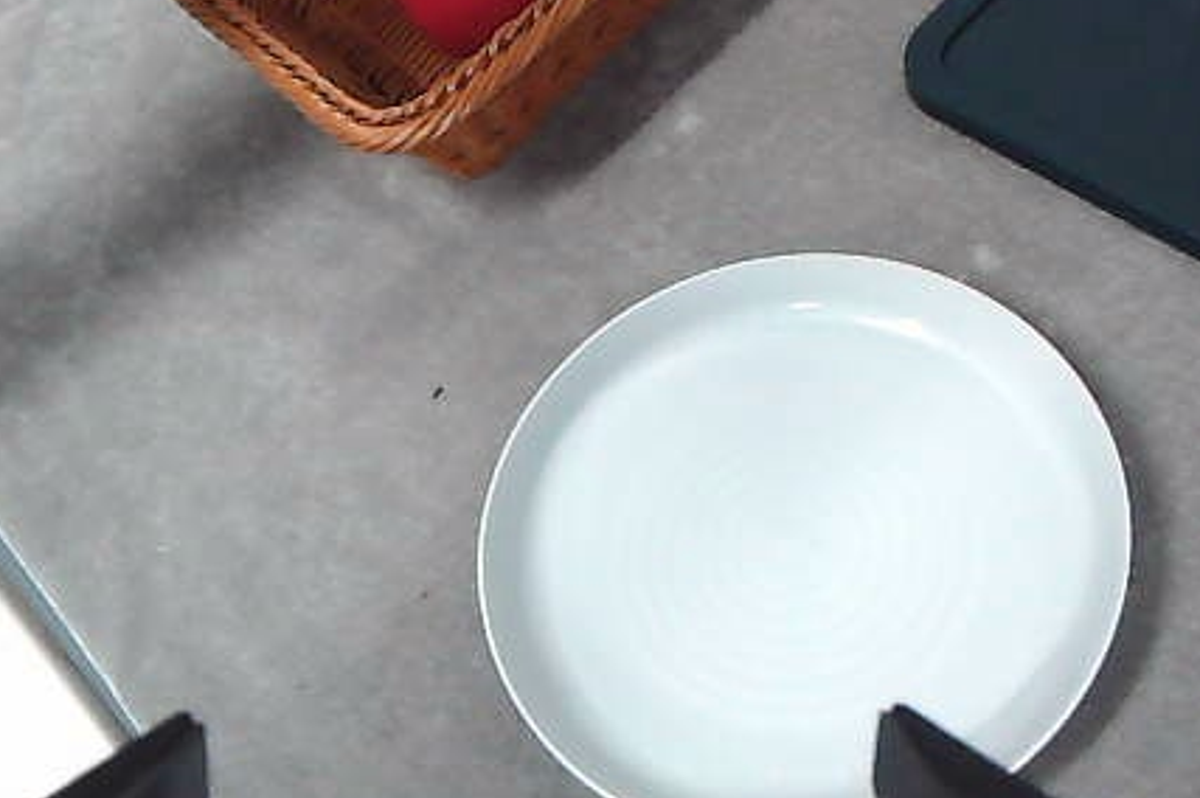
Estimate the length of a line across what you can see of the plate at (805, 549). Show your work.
Physical size ≈ 18.7 cm
Opposite edges: (513, 698), (1094, 396)
Size in pixels = √((1094 - 513)² + (698 - 396)²) = 655 px
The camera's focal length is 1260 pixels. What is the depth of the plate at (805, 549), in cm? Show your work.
Depth = focal length · physical size / size in pixels = 1260 · 18.7 / 655 = 36.0 cm
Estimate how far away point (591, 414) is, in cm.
41.9
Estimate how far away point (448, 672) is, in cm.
40.3
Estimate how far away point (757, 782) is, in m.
0.351
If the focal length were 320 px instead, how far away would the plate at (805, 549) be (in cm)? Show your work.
Depth = focal length · physical size / size in pixels = 320 · 18.7 / 655 = 9.1 cm
